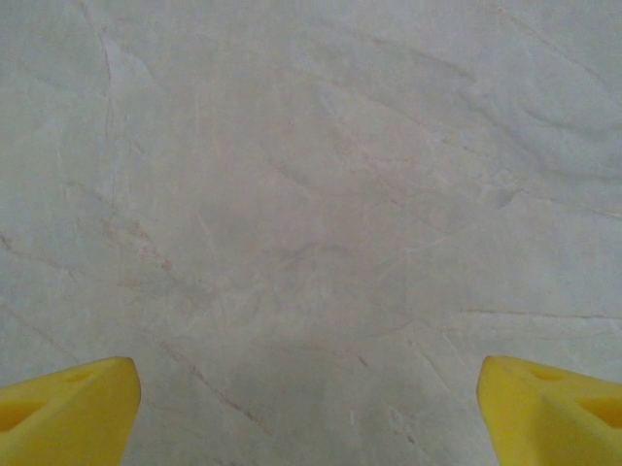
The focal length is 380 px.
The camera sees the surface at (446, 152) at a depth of 0.16 m.
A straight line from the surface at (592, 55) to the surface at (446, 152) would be 0.10 m long.
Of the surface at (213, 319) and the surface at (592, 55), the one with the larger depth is the surface at (592, 55).
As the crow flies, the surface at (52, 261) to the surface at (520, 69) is 0.22 m.
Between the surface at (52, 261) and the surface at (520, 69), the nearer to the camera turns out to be the surface at (52, 261).
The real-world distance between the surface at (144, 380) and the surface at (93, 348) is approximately 0.02 m.
